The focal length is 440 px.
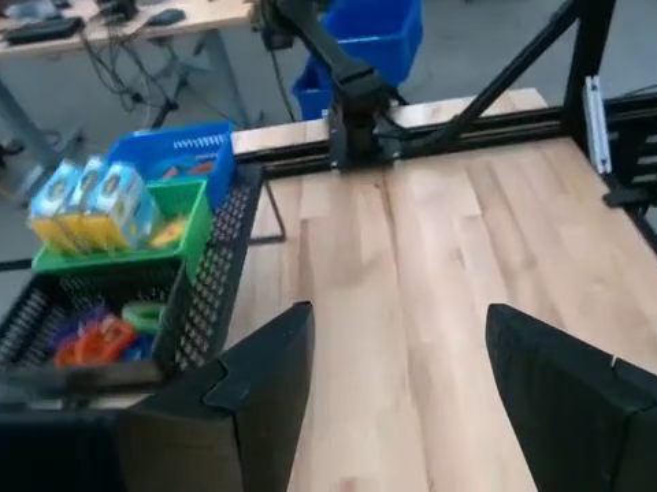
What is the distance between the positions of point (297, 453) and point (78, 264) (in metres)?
0.288

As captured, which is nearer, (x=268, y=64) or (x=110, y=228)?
(x=110, y=228)

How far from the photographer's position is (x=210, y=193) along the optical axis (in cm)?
51.0

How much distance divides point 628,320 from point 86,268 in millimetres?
588

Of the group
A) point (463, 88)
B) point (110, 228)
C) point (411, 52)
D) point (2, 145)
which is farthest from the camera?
point (2, 145)

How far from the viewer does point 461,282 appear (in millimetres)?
574

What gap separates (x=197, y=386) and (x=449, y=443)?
1.438 feet

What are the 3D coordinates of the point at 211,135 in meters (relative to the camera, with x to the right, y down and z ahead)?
(-0.147, -0.140, 0.575)

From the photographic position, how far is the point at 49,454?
0.120ft

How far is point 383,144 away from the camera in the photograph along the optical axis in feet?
2.570

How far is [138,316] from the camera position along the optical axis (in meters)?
0.451

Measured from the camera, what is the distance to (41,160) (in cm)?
265.2

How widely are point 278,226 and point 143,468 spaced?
68.8cm

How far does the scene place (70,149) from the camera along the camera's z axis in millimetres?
2794

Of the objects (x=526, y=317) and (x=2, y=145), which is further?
(x=2, y=145)

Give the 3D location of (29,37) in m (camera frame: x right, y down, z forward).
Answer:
(-1.182, -0.829, 1.849)

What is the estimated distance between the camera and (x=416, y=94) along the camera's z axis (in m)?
2.530

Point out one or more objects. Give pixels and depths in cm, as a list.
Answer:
- yellow crayon boxes (95, 205): 41.6 cm
